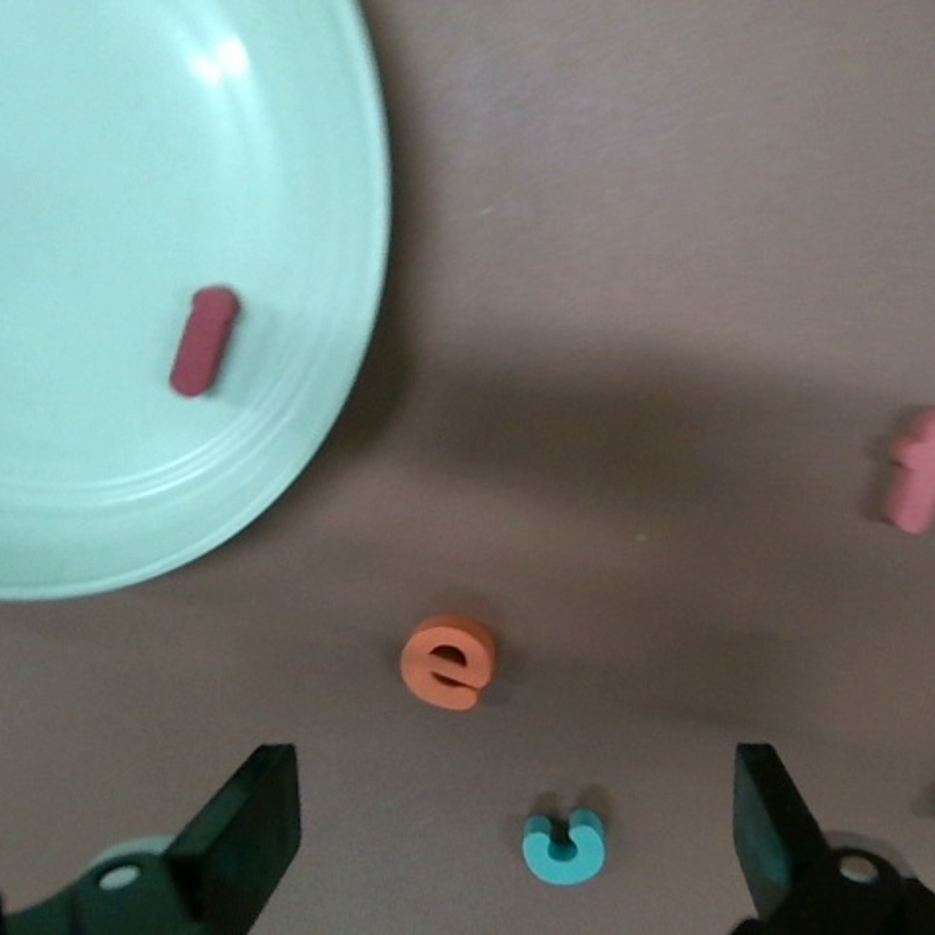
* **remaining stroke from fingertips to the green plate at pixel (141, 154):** 0.020 m
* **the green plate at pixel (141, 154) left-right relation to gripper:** Left
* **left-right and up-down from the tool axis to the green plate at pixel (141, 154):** Left 0.087 m, then up 0.135 m
